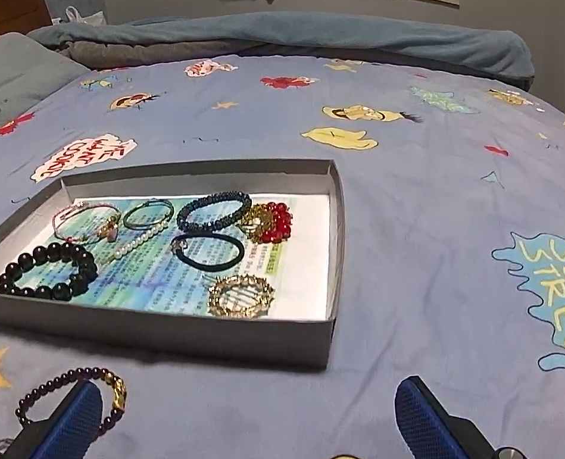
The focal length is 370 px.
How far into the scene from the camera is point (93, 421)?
3.48 inches

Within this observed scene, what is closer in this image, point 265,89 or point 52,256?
point 52,256

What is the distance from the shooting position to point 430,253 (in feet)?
0.850

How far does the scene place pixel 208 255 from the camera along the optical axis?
26.7cm

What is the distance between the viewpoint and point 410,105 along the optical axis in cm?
63.0

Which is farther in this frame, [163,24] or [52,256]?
[163,24]

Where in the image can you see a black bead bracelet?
(47, 251)

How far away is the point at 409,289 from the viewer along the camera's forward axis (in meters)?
0.228

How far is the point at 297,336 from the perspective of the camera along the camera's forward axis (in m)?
0.164

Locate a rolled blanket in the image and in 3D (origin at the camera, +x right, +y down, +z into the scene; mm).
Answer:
(309,36), at (103, -638, 1086)

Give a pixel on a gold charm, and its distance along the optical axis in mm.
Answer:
(118, 395), 159 mm

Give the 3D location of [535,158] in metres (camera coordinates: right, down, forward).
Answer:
(0.382, -0.122, 0.451)

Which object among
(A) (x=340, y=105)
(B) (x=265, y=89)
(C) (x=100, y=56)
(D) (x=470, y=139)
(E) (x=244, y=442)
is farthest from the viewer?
(C) (x=100, y=56)

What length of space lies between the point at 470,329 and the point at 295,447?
132 mm

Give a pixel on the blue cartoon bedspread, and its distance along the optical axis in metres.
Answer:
(458, 226), 0.291 metres

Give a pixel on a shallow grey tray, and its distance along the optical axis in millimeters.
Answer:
(143,333), 178 millimeters

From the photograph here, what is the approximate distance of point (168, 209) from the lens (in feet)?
1.081

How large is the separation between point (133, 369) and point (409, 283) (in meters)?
0.180

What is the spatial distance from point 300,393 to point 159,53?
1.250m

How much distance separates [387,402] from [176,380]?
106 millimetres

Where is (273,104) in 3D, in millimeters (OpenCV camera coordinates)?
(-12, -223, 626)

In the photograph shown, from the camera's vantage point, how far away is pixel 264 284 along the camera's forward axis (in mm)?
229
